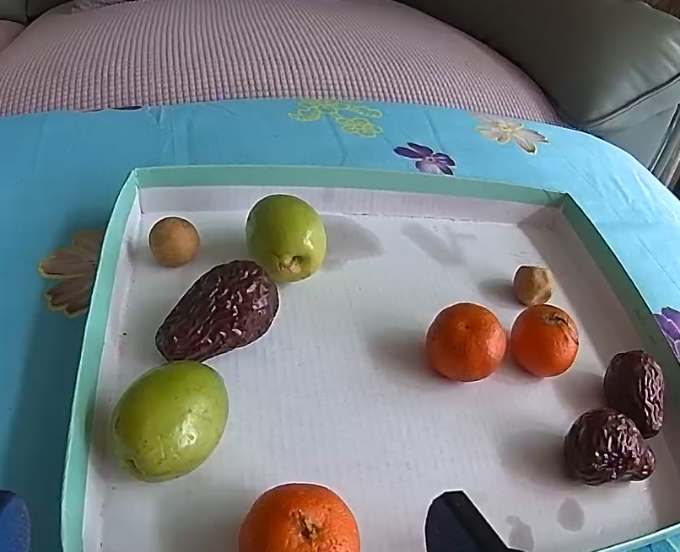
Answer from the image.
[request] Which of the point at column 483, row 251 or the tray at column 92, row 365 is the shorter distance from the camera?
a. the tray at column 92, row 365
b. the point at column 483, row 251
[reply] a.
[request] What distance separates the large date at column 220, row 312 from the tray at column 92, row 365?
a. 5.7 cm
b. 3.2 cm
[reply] a.
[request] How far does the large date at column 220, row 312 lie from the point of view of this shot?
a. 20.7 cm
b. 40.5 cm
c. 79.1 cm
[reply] a.
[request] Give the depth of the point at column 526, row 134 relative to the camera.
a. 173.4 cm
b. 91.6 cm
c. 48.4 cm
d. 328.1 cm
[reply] c.
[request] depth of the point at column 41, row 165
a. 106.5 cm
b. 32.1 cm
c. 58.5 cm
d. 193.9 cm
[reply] b.
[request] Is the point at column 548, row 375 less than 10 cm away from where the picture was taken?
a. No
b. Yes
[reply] a.
